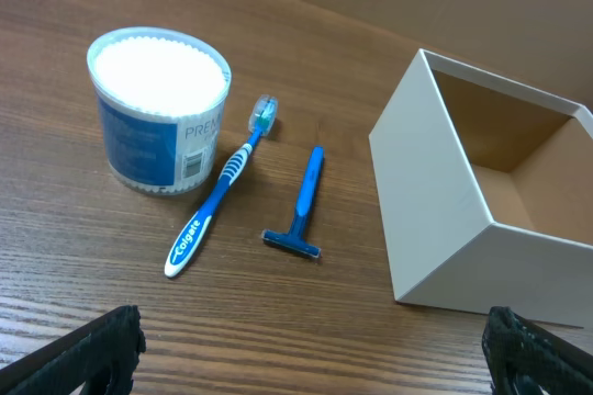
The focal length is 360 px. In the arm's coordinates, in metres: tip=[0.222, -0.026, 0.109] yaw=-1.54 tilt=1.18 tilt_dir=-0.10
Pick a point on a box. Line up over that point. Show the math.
Box: at (523, 209)
Spot straight below the gripper: below the image
Error right in the image: about 0.275 m
Error up in the image: about 0.205 m
Image right, in the arm's axes = (cos(yaw), sin(yaw)) = (cos(-1.54), sin(-1.54)) = (0.031, -1.000)
Image up, in the arm's axes = (-sin(yaw), cos(yaw)) = (1.000, 0.031)
Move = error right * image right + error up * image up = 0.275 * (0.031, -1.000) + 0.205 * (1.000, 0.031) = (0.214, -0.269) m
New position = tip + move = (0.222, -0.026) + (0.214, -0.269) = (0.436, -0.295) m
Length of the move = sqrt(0.214^2 + (-0.269)^2) = 0.344 m
Lined up to begin with (within 0.02 m)? 0.344 >= 0.02, so no
